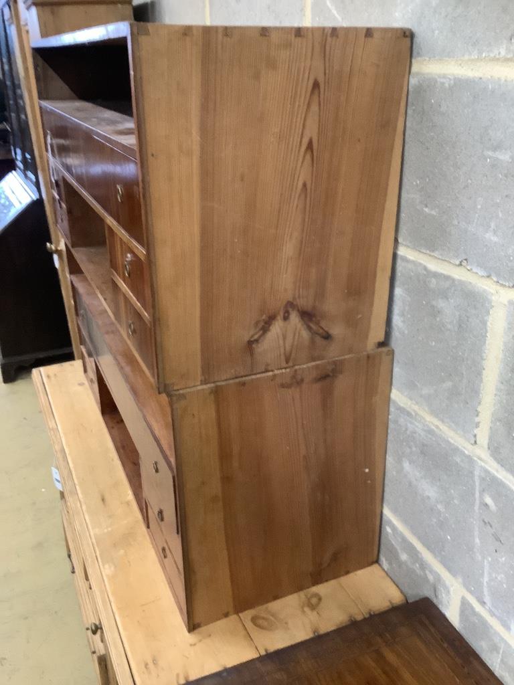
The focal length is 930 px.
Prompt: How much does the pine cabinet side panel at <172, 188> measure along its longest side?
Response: 16.1 in.

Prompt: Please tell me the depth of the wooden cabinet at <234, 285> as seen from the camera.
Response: 44.9 in.

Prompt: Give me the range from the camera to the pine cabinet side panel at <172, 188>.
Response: 41.7 in.

